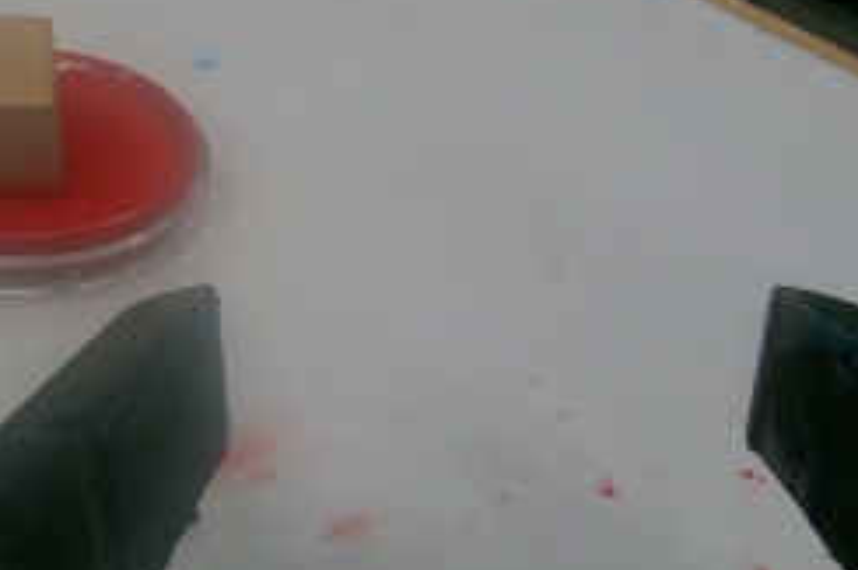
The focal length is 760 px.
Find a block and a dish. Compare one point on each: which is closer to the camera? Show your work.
Block: at (15, 99), depth: about 15.2 cm
Dish: at (131, 159), depth: about 18.3 cm
Depths: 15.2 < 18.3
Closer to the camera: block
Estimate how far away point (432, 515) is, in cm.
15.5
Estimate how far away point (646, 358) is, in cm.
20.4
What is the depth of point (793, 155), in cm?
31.1
